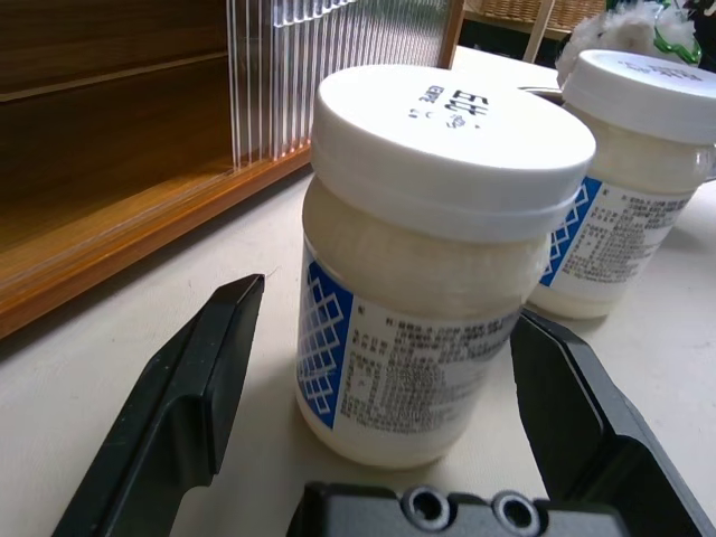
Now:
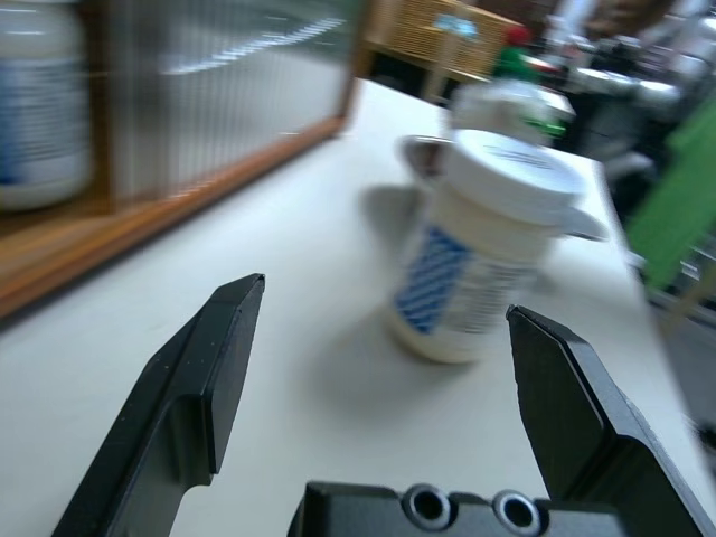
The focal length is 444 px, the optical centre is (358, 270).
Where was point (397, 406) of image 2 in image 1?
hidden
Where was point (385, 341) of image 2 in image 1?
hidden
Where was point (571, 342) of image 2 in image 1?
on the gripper
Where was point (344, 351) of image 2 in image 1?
hidden
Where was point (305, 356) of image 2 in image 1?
hidden
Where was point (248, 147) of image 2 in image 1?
hidden
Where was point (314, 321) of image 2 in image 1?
hidden
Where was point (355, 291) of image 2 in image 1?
hidden
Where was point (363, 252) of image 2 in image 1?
hidden
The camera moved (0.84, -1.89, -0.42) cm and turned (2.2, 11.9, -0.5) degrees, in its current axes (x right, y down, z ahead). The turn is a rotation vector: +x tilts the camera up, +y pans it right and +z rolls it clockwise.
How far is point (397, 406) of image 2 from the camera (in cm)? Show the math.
In image 1: hidden, so can't triangulate
Estimated depth ≈ 21.2 cm
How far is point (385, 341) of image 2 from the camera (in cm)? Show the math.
In image 1: hidden, so can't triangulate
Estimated depth ≈ 24.6 cm
